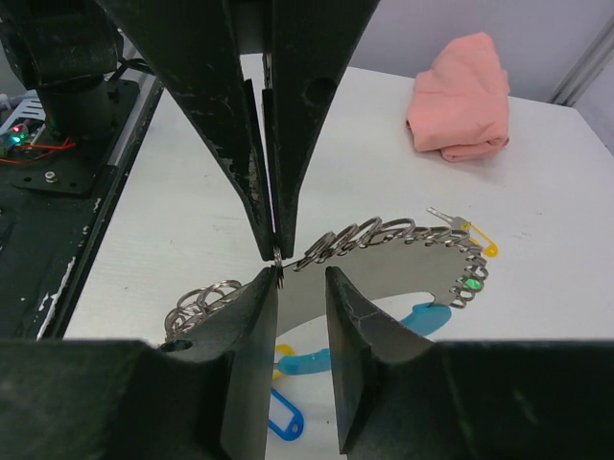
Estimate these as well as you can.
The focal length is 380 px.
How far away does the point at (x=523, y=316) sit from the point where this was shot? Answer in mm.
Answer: Around 368 mm
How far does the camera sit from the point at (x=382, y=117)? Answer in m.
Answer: Around 0.542 m
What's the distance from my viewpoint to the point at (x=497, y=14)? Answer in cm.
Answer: Around 61.1 cm
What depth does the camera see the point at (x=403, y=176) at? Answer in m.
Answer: Around 0.468 m
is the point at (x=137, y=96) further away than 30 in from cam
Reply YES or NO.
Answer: NO
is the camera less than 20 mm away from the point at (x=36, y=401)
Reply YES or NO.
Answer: NO
